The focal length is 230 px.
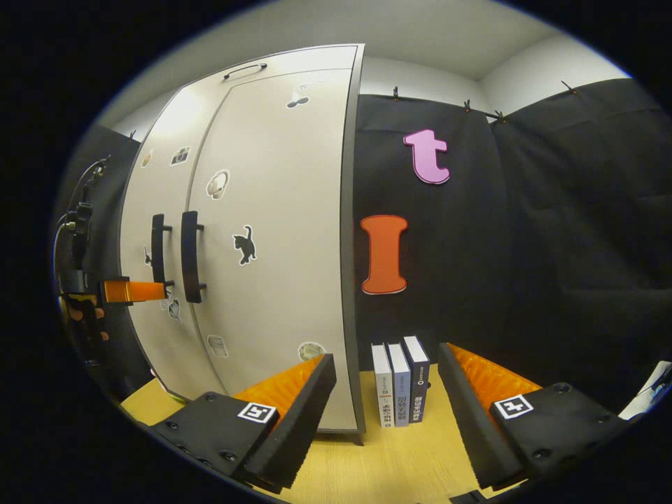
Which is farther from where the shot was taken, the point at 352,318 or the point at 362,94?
the point at 362,94

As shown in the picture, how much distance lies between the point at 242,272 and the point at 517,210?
947mm

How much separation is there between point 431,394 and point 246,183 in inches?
30.91

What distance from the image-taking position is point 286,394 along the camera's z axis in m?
0.091

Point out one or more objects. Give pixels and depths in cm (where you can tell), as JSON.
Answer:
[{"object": "pale wall", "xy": [415, 77]}, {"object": "wooden table", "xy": [387, 462]}, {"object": "black cloth wall", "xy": [562, 245], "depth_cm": 47.6}, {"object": "ceiling", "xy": [387, 28]}]

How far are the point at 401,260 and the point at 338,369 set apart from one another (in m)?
0.491

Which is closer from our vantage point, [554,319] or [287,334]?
[287,334]

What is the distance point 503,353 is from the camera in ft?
2.222

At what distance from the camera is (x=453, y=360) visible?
4.16 inches

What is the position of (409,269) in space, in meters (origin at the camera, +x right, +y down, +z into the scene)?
(0.243, 0.065, 0.706)

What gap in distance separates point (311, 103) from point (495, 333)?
1.037 metres

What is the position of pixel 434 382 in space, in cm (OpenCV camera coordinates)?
(30.8, 50.7, 58.3)

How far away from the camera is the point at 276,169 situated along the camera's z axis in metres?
0.304

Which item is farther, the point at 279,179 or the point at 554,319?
the point at 554,319

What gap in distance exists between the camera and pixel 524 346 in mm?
584

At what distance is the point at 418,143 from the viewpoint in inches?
28.52

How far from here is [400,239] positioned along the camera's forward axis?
2.331 ft

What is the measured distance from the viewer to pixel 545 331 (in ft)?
1.662
